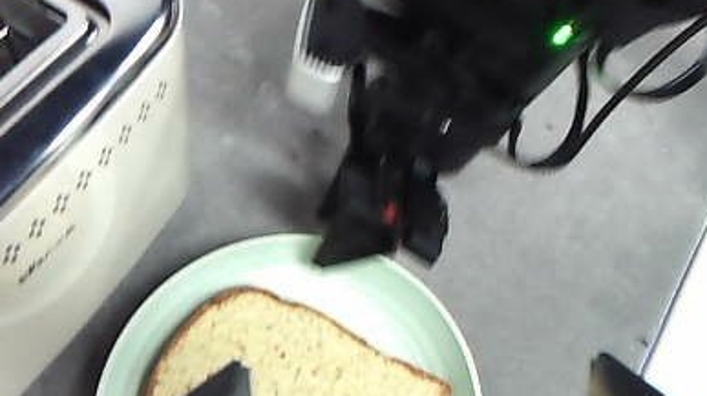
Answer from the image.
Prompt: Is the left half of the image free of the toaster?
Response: No.

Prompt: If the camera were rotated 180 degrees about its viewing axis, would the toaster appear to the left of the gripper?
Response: No.

